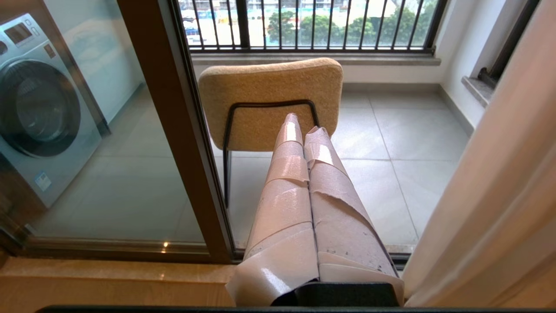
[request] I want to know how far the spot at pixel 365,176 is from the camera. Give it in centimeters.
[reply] 177.5 cm.
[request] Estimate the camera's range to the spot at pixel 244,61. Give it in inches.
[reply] 91.5 in.
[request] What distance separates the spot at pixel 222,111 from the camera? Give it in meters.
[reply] 1.163 m.
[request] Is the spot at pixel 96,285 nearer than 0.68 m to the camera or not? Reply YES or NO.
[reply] NO.
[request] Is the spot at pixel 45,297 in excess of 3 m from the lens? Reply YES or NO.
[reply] NO.
